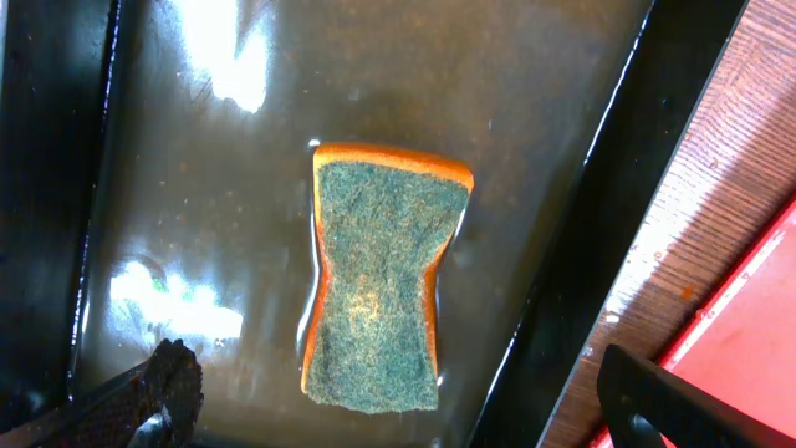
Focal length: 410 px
Along the approach direction, how far is the green-and-orange sponge @ [378, 293] past the fingertips, in centimetres? A rough figure will do.
4 centimetres
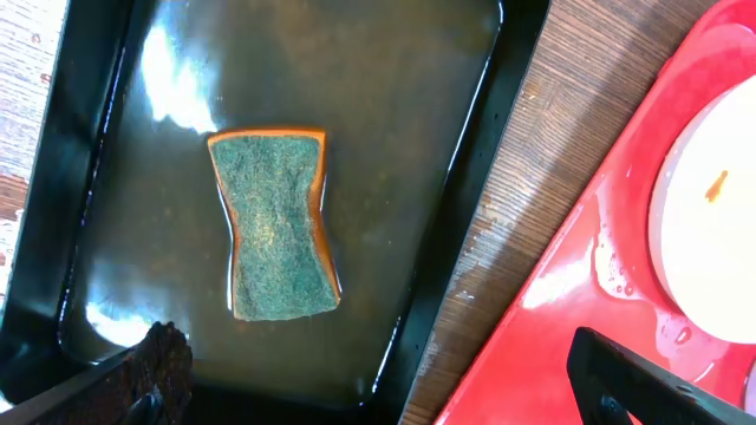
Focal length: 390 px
Along the approach direction, how far is the smeared plate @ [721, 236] past the fingertips, in centimetres? A rough figure will do.
16 centimetres
